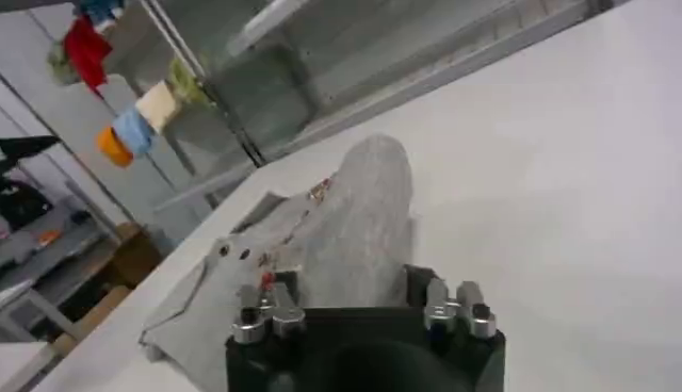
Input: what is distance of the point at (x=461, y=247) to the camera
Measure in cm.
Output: Roughly 23.8cm from the viewpoint.
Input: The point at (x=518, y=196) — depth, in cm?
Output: Approximately 24.8cm.
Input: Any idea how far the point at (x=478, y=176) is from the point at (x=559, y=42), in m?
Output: About 0.291m apart.
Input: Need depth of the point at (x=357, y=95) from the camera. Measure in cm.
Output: It's 125.7cm away.
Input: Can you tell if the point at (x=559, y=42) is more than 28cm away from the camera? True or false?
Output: True.
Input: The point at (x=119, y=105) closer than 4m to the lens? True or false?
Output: True.
